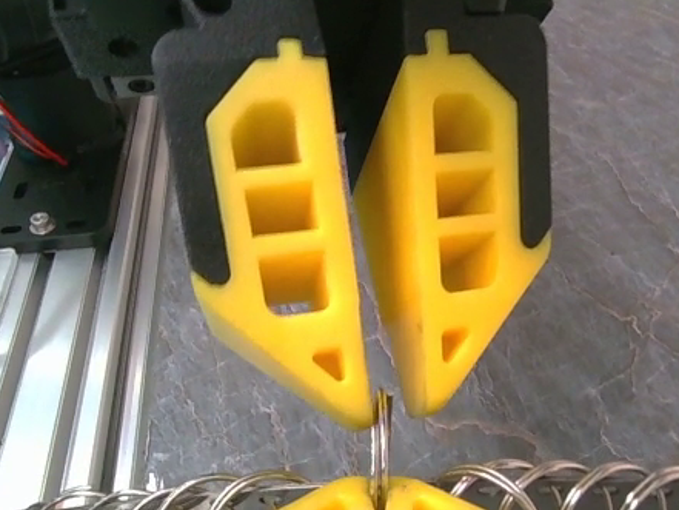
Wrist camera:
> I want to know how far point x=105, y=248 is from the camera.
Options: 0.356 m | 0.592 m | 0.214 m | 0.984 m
0.356 m
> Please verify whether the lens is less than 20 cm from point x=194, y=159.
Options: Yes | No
Yes
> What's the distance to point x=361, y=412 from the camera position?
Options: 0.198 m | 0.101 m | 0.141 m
0.101 m
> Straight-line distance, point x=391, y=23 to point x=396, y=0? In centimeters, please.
0.4 cm
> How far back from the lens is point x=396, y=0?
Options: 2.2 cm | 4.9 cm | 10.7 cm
10.7 cm
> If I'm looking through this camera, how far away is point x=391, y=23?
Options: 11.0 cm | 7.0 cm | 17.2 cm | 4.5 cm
11.0 cm
